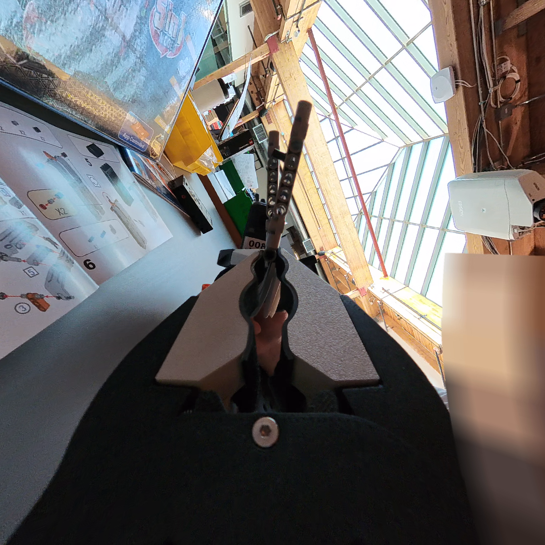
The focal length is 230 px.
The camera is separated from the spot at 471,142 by 84.6 inches.
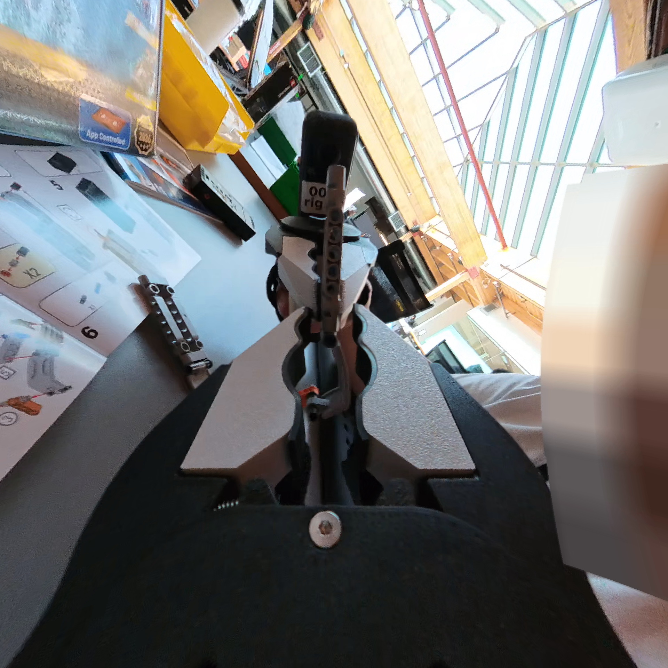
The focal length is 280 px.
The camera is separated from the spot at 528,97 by 193.6 inches.
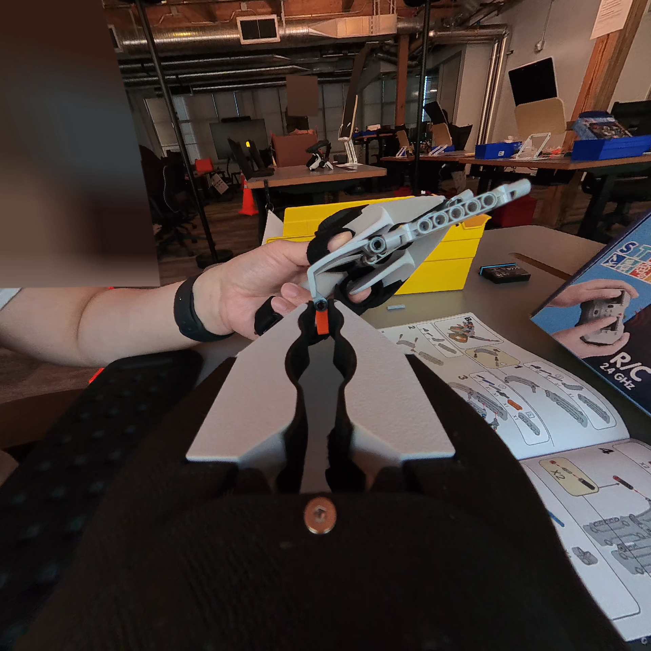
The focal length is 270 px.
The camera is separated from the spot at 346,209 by 8.7 inches.
